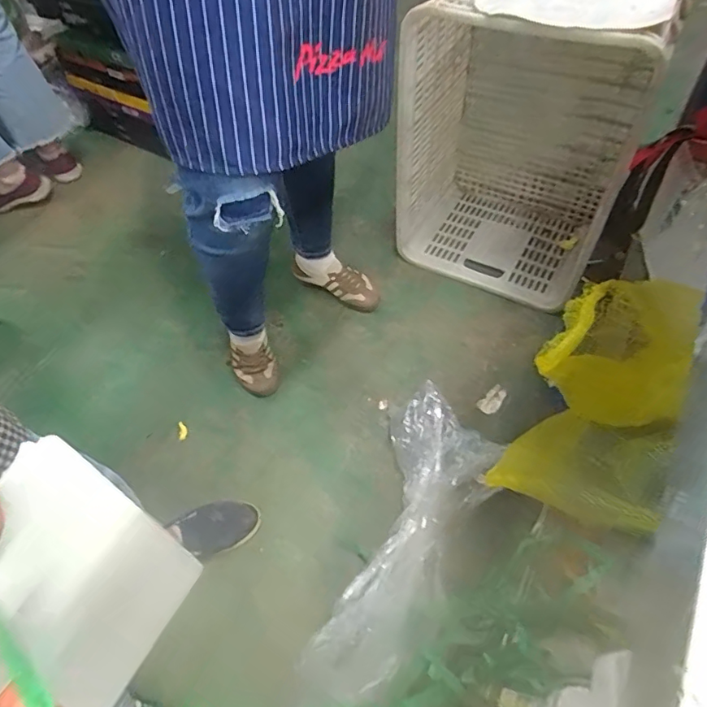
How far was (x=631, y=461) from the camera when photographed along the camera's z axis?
0.66 metres

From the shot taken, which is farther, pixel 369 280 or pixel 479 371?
pixel 369 280

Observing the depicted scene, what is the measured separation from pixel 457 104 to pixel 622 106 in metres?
0.42

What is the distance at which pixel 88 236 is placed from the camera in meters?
1.65

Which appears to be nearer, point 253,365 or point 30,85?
point 253,365

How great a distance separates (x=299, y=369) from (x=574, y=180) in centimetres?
86.7

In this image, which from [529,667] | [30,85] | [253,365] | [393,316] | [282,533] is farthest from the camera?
[30,85]

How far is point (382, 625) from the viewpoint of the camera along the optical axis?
0.80m

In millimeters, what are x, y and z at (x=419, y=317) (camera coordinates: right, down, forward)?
(160, -89, 1269)

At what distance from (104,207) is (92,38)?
0.53 meters

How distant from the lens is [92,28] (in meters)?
1.59

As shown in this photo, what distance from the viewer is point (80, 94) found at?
1855 millimetres

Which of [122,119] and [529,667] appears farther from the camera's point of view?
[122,119]

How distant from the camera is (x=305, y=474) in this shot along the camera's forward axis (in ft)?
3.40

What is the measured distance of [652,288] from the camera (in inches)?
27.15

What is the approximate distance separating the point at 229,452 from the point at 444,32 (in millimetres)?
994

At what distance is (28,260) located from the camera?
1.50 meters

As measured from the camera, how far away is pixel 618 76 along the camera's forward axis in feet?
3.44

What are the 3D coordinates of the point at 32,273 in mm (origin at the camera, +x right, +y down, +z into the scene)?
(-929, -231, 1467)

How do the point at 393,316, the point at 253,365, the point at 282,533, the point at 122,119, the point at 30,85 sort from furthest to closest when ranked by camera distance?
1. the point at 122,119
2. the point at 30,85
3. the point at 393,316
4. the point at 253,365
5. the point at 282,533

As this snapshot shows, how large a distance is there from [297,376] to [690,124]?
0.85 meters

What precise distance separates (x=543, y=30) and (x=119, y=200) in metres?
1.47

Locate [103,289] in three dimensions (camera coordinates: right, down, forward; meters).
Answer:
(-0.687, -0.175, 1.403)
